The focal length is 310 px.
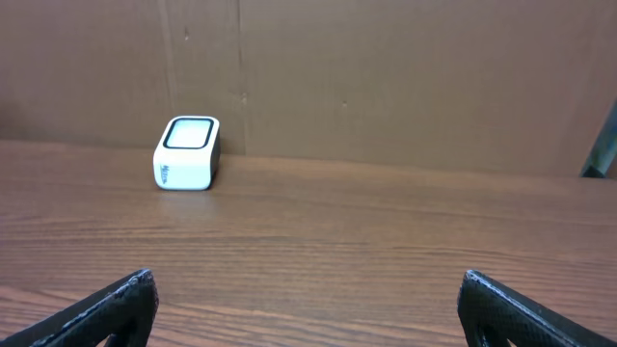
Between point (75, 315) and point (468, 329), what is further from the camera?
point (468, 329)

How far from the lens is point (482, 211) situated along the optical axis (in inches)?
19.13

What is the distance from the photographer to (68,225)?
1.357ft

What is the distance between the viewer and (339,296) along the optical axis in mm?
324

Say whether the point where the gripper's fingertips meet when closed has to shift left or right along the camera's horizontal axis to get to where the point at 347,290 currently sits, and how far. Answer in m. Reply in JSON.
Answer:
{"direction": "right", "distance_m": 0.045}

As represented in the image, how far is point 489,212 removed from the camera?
0.48m

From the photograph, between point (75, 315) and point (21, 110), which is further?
point (21, 110)

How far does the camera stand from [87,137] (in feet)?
2.21

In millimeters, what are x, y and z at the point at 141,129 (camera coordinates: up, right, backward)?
(89, -345, -653)

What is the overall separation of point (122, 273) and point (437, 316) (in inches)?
13.09

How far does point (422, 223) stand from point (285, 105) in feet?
1.08

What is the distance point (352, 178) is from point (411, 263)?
22.6 centimetres

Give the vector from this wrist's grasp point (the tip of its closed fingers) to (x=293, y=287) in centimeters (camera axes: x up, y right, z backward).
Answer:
(-8.8, -1.3, -23.7)

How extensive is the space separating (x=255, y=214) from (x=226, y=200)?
0.203 ft

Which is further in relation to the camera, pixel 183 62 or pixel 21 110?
pixel 21 110

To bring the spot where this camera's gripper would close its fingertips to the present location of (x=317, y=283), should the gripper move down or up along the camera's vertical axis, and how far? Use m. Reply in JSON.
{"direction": "down", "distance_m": 0.086}

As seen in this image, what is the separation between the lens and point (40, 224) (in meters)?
0.41

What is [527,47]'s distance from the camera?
52.6 centimetres

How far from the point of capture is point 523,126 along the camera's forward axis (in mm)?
587

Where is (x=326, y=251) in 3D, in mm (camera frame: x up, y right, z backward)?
(-98, 26, -388)

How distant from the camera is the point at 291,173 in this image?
0.58 m

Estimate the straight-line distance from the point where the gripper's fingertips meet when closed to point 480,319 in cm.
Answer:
4.9

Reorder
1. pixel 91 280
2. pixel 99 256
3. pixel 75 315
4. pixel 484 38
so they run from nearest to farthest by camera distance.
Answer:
1. pixel 75 315
2. pixel 91 280
3. pixel 99 256
4. pixel 484 38

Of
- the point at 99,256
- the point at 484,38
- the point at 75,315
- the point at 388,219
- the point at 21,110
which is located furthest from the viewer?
the point at 21,110

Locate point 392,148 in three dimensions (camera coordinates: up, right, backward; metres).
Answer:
(0.047, 0.175, -0.628)

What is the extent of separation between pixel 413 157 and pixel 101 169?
593 millimetres

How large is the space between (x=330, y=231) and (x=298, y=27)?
1.169 feet
